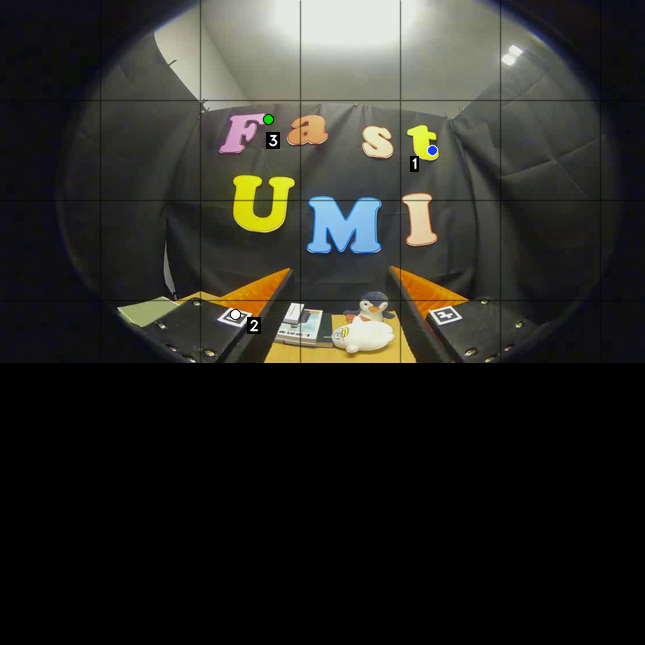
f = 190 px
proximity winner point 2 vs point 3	point 2
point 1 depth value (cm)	101.1
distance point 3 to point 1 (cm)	106.3
